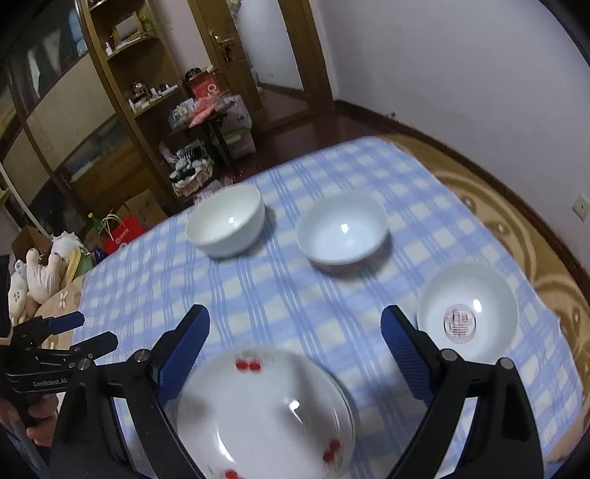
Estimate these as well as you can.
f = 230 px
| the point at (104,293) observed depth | 404 millimetres |
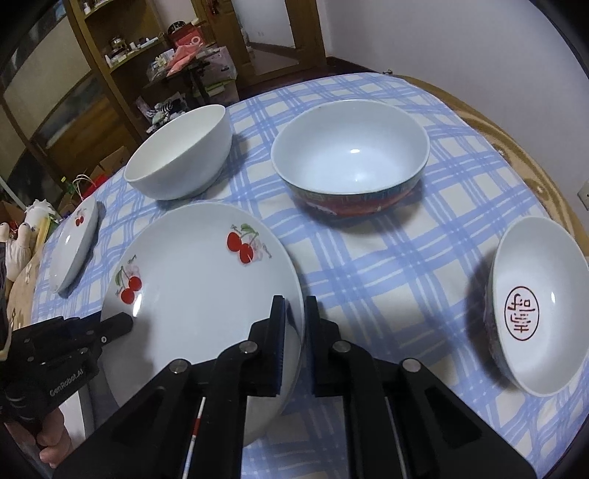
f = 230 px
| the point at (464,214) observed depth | 149 millimetres |
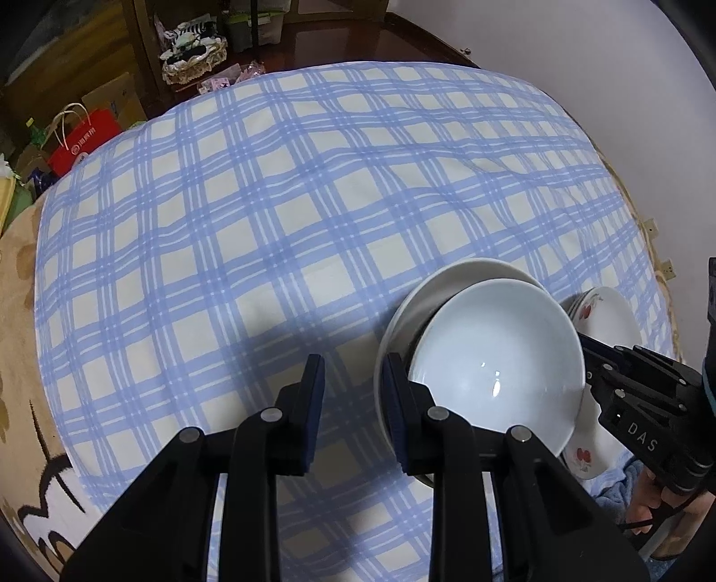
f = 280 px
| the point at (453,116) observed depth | 262 millimetres |
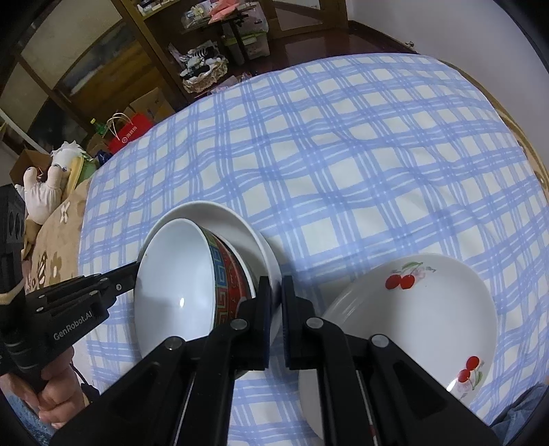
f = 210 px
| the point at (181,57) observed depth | 873 millimetres |
